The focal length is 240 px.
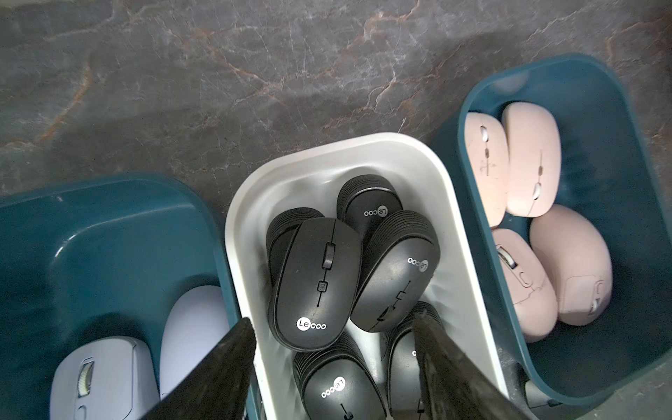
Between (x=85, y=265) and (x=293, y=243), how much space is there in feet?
0.58

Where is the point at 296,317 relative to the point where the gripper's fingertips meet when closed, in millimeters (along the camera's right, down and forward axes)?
(-26, 23, 63)

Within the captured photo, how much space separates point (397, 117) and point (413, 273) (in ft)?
0.47

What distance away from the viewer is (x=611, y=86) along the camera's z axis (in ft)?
0.66

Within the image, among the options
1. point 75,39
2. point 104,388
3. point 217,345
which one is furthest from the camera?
point 75,39

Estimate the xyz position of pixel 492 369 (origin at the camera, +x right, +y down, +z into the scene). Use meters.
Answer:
(0.112, 0.113, 0.168)

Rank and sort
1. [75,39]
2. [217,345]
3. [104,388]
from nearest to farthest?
[217,345] → [104,388] → [75,39]

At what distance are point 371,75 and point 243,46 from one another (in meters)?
0.12

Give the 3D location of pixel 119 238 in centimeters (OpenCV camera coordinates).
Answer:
(-18.0, 3.0, 19.5)

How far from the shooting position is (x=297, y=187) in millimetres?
206

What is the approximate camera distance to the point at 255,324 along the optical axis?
0.498ft

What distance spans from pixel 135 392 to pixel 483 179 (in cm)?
31.9

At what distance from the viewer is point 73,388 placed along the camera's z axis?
16.4 cm

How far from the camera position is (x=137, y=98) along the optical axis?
0.21 meters

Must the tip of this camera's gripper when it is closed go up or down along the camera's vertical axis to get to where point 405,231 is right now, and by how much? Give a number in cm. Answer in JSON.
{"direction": "up", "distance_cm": 3.0}

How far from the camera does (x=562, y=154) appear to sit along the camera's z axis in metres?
0.25

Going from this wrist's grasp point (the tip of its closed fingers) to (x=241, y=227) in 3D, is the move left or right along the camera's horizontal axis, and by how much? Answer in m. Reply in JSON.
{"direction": "left", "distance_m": 0.064}

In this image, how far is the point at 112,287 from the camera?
194 millimetres

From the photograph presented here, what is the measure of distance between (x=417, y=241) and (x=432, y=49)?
0.648 ft

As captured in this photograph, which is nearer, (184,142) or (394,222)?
(394,222)

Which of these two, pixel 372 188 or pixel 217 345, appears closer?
pixel 217 345

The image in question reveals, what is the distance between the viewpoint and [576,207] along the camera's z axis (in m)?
0.25

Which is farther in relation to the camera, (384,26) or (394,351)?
(384,26)

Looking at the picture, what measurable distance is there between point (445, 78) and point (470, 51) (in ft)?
0.14

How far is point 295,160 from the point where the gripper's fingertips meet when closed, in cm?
10.3

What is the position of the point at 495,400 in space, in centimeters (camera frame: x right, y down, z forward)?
(3.6, 4.2, 5.3)

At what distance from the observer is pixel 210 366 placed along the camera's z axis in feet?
0.21
